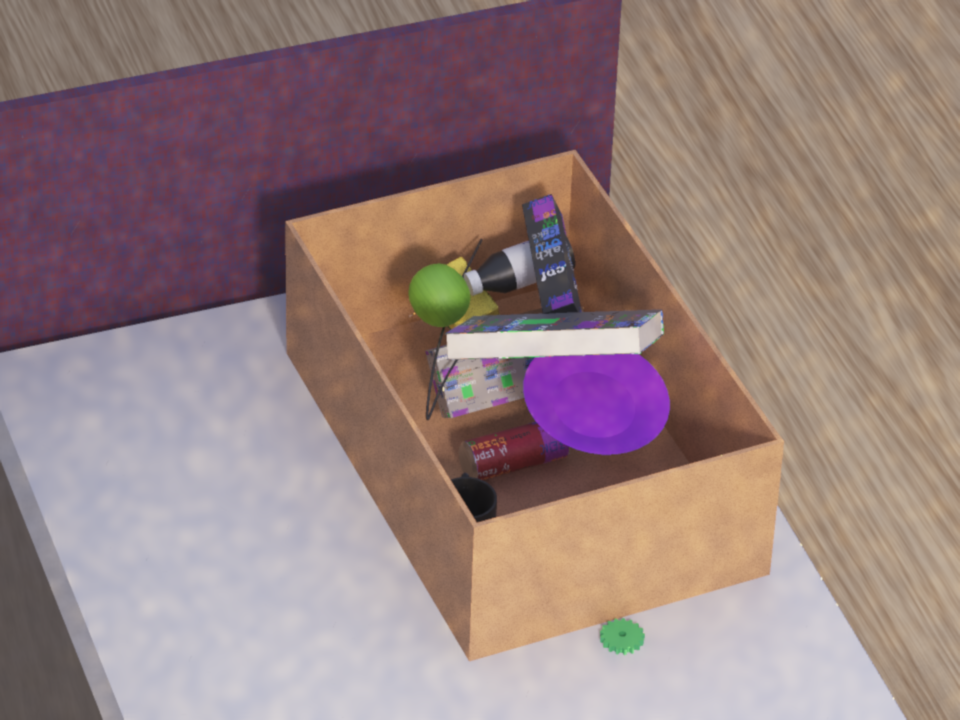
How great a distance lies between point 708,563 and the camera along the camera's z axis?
4.764 meters

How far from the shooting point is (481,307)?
502.2cm

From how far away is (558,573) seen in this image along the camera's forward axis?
466.4 centimetres

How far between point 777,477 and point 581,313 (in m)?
0.341

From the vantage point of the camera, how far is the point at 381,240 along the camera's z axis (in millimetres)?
5043

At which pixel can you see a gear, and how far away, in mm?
[622, 636], 4737 mm

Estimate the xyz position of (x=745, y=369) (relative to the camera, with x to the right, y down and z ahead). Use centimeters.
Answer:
(40.7, 1.5, 604.8)

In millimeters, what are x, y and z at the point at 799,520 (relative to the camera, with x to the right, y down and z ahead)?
(469, 236, 5798)

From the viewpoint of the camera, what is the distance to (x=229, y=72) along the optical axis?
4970mm

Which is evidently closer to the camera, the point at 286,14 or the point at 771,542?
the point at 771,542

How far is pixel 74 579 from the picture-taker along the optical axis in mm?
4785

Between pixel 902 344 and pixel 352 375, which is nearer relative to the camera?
pixel 352 375

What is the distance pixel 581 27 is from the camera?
16.811 feet

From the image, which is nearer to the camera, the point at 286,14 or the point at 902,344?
the point at 902,344

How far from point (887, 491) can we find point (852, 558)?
0.516ft

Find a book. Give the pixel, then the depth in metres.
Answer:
[555,334], 4.730 metres

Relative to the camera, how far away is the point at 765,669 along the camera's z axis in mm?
4703

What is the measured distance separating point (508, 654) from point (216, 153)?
793 millimetres

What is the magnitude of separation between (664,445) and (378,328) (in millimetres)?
421
